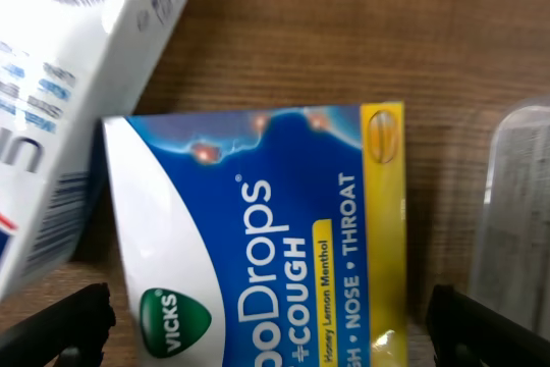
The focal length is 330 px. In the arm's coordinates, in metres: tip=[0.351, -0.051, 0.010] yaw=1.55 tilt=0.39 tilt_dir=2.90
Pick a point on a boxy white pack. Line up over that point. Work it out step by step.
Boxy white pack: at (50, 60)
Spot straight below the gripper: (268, 301)
Error right in the picture ≈ -0.050 m
Error up in the picture ≈ 0.062 m
Picture right, in the arm's axes = (cos(yaw), sin(yaw)) = (cos(1.55), sin(1.55)) = (0.021, 1.000)
Picture up, in the arm's axes = (-sin(yaw), cos(yaw)) = (-1.000, 0.021)
Move = error right × picture right + error up × picture up = -0.050 × (0.021, 1.000) + 0.062 × (-1.000, 0.021) = (-0.063, -0.049) m
Goal = tip + move = (0.351, -0.051) + (-0.063, -0.049) = (0.288, -0.100) m
Length of the move = √((-0.063)² + (-0.049)²) = 0.080 m
Already lined up (within 0.02 m)? 0.080 ≥ 0.02, so no
